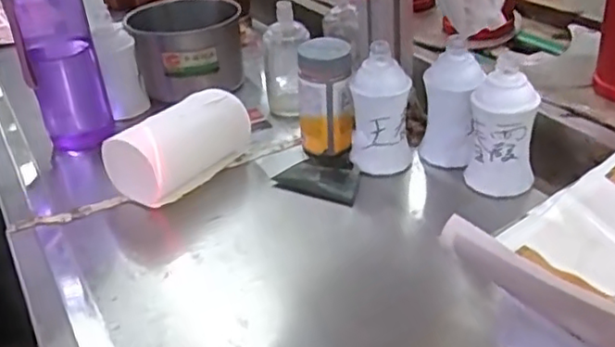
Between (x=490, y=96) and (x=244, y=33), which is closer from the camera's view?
(x=490, y=96)

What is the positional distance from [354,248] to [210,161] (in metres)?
0.172

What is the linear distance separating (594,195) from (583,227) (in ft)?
0.125

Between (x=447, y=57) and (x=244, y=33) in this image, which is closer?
(x=447, y=57)

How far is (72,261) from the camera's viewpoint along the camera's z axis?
0.528m

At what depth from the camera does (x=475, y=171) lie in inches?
22.59

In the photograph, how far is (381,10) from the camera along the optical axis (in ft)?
2.209

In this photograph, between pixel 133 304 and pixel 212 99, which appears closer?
pixel 133 304

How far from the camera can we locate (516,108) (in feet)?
1.723

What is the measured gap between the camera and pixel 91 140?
701 millimetres

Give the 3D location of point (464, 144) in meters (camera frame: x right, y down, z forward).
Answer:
(0.147, -0.027, 0.596)

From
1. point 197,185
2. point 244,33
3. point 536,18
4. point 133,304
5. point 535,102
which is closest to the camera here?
point 133,304

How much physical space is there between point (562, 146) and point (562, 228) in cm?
18.7

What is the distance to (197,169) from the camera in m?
0.607

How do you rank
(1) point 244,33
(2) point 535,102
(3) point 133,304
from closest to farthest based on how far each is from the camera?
(3) point 133,304 < (2) point 535,102 < (1) point 244,33

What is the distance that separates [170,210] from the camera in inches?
22.92

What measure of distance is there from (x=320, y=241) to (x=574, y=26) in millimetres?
429

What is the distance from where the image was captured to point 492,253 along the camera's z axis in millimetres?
330

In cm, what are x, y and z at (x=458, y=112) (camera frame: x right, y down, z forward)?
(14.0, -5.6, 58.8)

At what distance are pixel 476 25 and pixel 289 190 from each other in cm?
21.8

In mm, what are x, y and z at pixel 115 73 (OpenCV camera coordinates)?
(-222, -115, 737)

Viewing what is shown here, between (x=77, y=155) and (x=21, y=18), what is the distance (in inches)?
5.72

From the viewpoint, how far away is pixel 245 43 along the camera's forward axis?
92.6cm
